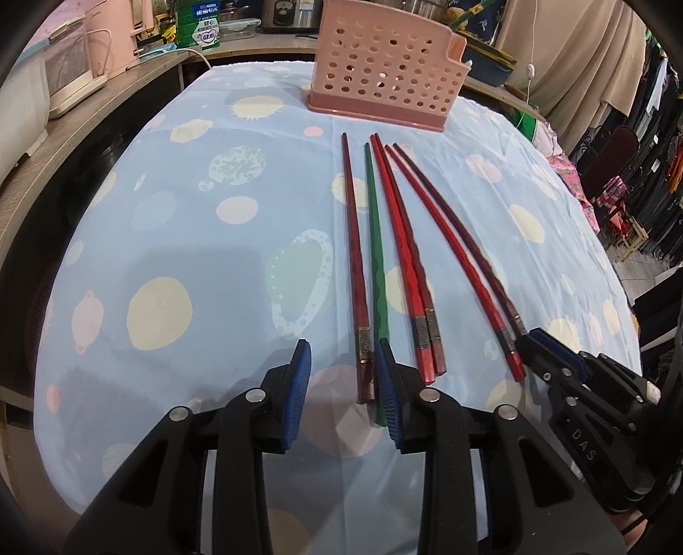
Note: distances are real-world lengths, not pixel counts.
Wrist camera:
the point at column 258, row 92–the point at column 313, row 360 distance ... 333 millimeters
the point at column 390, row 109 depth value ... 263 millimeters
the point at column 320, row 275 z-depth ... 154 millimeters
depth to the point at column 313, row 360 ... 128 millimeters
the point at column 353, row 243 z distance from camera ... 168 millimeters
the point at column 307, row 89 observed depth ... 295 millimeters
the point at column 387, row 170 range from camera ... 214 millimeters
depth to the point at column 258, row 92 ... 271 millimeters
